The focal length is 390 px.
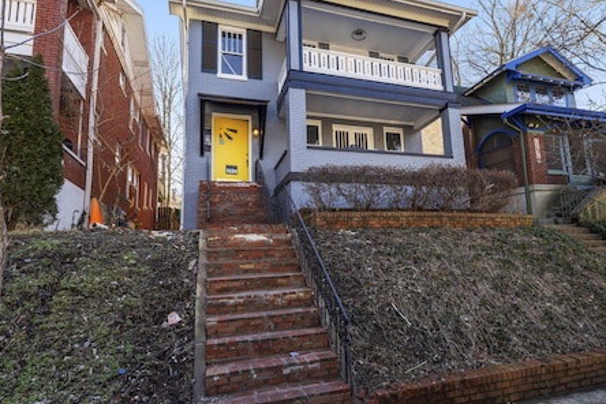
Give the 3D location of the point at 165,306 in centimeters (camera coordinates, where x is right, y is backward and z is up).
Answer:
(-163, -481, -127)

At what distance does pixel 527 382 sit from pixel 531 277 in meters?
2.46

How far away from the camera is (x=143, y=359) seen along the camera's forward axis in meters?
4.01

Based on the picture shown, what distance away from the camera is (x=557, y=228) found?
8.90 metres

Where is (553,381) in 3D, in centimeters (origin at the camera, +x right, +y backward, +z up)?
(295, -422, -211)

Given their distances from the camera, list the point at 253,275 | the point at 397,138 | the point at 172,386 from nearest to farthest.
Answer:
the point at 172,386 < the point at 253,275 < the point at 397,138

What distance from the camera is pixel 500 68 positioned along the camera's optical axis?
14104mm

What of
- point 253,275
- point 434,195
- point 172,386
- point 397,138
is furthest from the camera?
point 397,138

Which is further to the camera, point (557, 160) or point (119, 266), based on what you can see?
point (557, 160)

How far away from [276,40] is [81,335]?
10943 mm

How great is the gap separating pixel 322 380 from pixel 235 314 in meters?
1.31

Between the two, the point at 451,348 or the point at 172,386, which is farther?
the point at 451,348

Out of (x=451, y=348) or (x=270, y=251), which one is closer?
(x=451, y=348)

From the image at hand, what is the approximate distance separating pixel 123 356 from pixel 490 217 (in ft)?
24.0

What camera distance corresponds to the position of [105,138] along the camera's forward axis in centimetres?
1365

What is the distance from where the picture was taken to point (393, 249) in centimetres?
637

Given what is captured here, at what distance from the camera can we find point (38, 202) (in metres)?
7.38

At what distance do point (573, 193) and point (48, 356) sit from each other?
43.7ft

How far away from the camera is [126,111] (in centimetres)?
1614

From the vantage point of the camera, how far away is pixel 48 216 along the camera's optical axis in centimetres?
773

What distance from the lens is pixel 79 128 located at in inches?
449

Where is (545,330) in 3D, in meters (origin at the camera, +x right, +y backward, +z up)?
(3.33, -4.95, -1.77)

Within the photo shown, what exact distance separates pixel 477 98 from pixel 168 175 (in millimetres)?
21517
